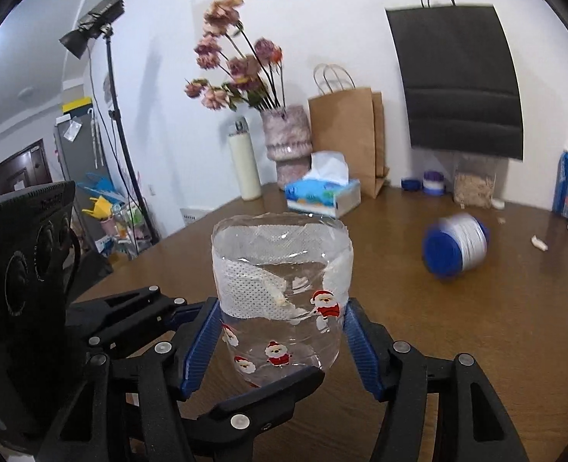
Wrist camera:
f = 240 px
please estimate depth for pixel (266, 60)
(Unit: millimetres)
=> 447mm
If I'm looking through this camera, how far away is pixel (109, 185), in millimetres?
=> 1879mm
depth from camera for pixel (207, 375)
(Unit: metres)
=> 0.191m
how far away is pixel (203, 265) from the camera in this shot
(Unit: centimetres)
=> 38.7cm
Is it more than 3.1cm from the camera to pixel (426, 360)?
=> Yes
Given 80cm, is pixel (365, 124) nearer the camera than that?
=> Yes
